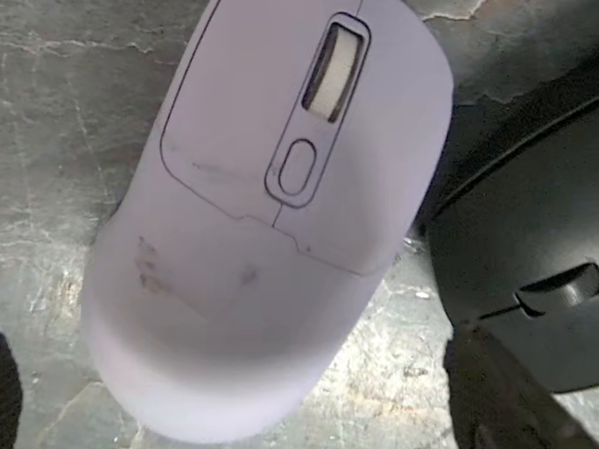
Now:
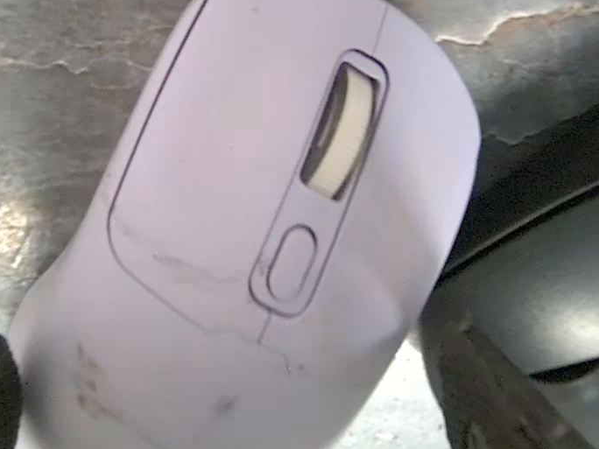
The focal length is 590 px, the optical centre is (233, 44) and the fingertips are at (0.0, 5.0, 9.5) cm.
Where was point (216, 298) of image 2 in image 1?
[240, 193]
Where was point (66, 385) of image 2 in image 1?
[132, 271]
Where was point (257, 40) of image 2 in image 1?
[267, 7]
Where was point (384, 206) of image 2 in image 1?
[380, 126]
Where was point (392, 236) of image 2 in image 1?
[388, 149]
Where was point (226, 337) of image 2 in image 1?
[248, 222]
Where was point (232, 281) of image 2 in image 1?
[252, 180]
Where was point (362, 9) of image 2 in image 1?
out of view
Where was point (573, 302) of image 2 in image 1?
[552, 218]
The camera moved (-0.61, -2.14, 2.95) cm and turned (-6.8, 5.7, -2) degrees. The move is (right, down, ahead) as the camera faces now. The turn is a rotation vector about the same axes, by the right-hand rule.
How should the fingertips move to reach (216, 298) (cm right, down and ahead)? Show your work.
Same point in image 1: (240, 193)
Lens distortion: small
Without the rotation = (240, 193) rotated by (6.8, -5.7, 2) degrees = (178, 120)
Shift in y = 120 − 298 = -178 px
Pixels from centre = 120 − 44 = 76 px
Depth = (focal length × move down − pixels from centre × move ahead) ÷ shift = (590 × (-2.14) − 76 × 2.95) ÷ (-178) = (-1262.6 − 224.2) ÷ (-178) = -1486.8 ÷ (-178) = 8.4 cm
Right of the camera ≈ -0.2 cm
Down from the camera ≈ 3.4 cm
From the fingertips = (right, down, depth) − fingertips = (-0.2, 3.4, 8.4) − (0.0, 5.0, 9.5) = (-0.2, -1.6, -1.1) cm
Between the fingers? no
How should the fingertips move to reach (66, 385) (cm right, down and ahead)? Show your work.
Same point in image 1: (132, 271)
Lens distortion: small
Without the rotation = (132, 271) rotated by (6.8, -5.7, 2) degrees = (69, 193)
Shift in y = 193 − 385 = -192 px
Pixels from centre = 193 − 44 = 149 px
Depth = (focal length × move down − pixels from centre × move ahead) ÷ shift = (590 × (-2.14) − 149 × 2.95) ÷ (-192) = (-1262.6 − 439.55) ÷ (-192) = -1702.15 ÷ (-192) = 8.9 cm
Right of the camera ≈ -2.5 cm
Down from the camera ≈ 4.8 cm
From the fingertips = (right, down, depth) − fingertips = (-2.5, 4.8, 8.9) − (0.0, 5.0, 9.5) = (-2.5, -0.2, -0.6) cm
Between the fingers? maybe
